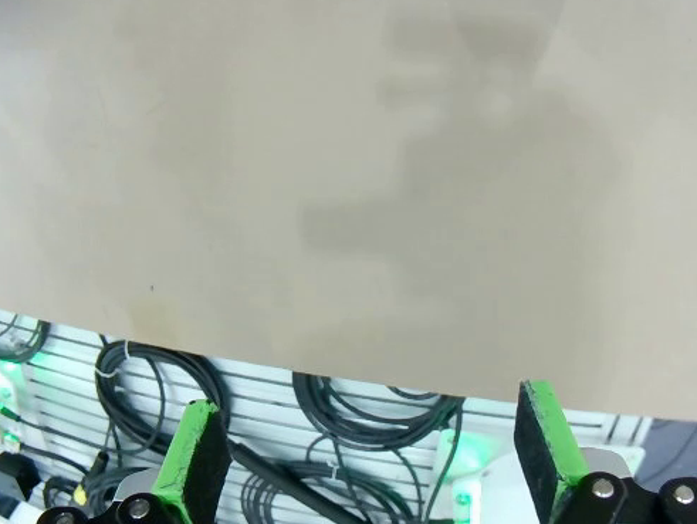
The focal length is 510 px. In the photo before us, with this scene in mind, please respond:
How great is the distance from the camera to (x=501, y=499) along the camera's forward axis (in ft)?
1.570

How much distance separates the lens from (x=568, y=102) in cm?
26.9

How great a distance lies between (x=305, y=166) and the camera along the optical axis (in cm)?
31.3

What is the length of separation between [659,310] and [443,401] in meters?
0.268

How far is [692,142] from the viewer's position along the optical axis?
25.9 centimetres

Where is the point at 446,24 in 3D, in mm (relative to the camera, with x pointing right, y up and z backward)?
(54, 135, -267)

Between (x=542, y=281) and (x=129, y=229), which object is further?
(x=129, y=229)

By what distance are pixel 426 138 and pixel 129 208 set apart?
0.212 meters

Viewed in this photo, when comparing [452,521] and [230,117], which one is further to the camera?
[452,521]

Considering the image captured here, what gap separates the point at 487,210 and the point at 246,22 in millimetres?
187

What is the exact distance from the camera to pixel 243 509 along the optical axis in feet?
2.104

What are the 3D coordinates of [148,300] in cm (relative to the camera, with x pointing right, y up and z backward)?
(-15.3, -2.8, -37.4)

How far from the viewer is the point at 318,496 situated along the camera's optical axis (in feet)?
1.893

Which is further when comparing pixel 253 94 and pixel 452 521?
pixel 452 521

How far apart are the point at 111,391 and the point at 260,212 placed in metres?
0.409

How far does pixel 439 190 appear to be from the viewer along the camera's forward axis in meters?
0.303

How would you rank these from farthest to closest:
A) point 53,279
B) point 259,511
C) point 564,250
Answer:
1. point 259,511
2. point 53,279
3. point 564,250

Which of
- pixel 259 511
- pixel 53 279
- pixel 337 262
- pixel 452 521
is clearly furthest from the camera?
pixel 259 511

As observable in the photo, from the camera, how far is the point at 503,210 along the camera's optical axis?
0.984 ft

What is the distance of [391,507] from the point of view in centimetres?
59.1

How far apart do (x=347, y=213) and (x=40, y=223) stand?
0.256 metres

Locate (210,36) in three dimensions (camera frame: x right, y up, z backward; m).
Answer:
(-0.086, 0.142, -0.294)

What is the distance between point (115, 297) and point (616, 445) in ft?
1.774
